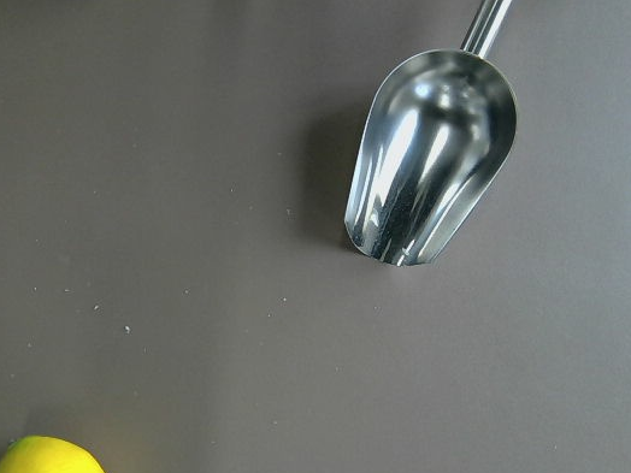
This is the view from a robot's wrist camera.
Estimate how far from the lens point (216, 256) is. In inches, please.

About 15.8 inches.

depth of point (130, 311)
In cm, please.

About 39.5 centimetres.

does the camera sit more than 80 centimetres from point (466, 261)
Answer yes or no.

No.

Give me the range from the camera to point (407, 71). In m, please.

About 0.375 metres.

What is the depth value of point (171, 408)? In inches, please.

About 15.4 inches.

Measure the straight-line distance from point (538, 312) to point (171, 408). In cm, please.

About 27.4 centimetres.

